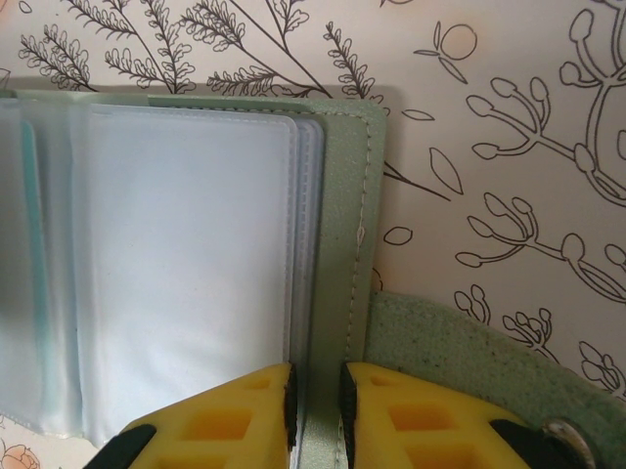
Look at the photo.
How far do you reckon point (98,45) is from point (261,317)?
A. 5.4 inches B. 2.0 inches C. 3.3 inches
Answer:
C
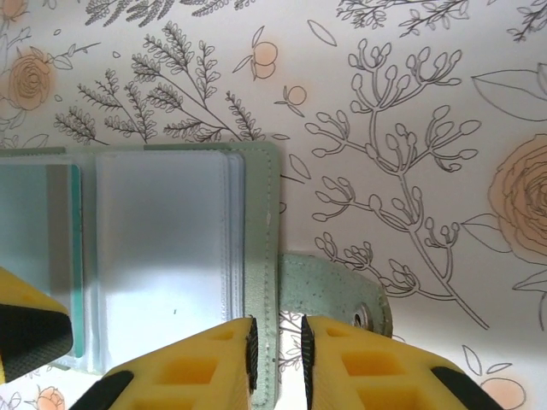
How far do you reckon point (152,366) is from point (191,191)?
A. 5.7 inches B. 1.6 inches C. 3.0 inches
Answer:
C
